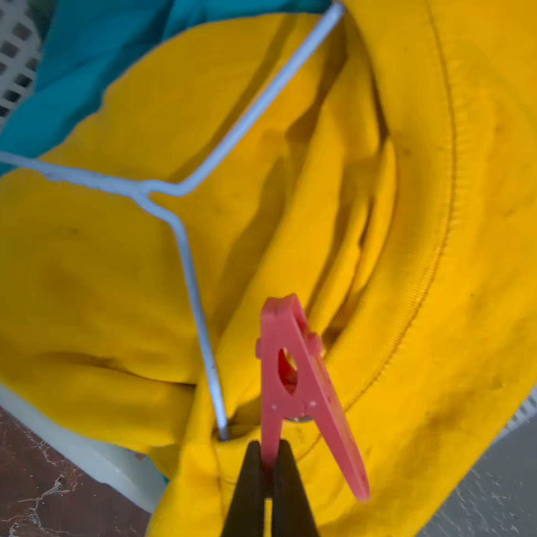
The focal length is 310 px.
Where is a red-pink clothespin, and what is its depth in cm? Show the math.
Pixel: (298, 388)
Opposite edges: (262, 418), (335, 393)
Apparent size = √((335 − 262)² + (418 − 393)²) = 77 px
Physical size ≈ 2.0 cm
Distance from the camera = focal length × physical size ÷ apparent size = 310 × 2.0 ÷ 77 = 8.1 cm
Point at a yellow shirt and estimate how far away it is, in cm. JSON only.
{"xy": [424, 193], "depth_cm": 10.7}
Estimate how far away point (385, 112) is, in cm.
10.8
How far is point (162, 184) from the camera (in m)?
0.11
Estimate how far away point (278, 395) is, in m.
0.08
